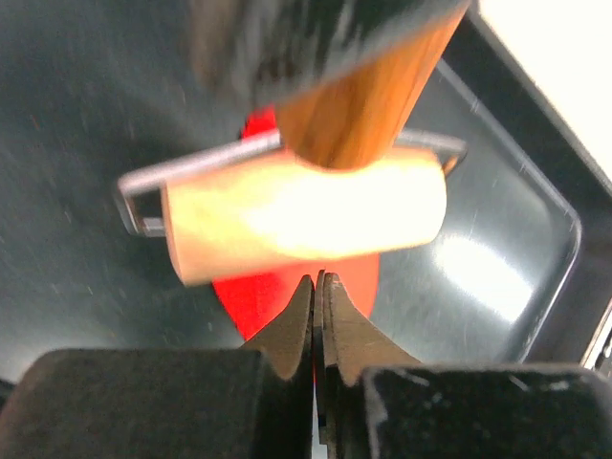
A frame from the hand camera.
**Question:** whats closer to the camera the spot at x=189, y=200 or the spot at x=137, y=260
Format: JSON
**Answer:** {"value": "spot at x=189, y=200"}

**Question:** Give the depth of the spot at x=294, y=221 relative to the camera. [mm] Format: JSON
**Answer:** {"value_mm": 139}

**Question:** The spot at x=429, y=371 and the spot at x=463, y=194: which one is nearer to the camera? Format: JSON
**Answer:** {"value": "spot at x=429, y=371"}

**Question:** 400 millimetres — is the spot at x=467, y=77 closer than that to the camera? Format: JSON
**Answer:** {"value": true}

**Question:** From where this photo was taken, how far away is the spot at x=8, y=209? [mm] Format: JSON
**Answer:** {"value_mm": 139}

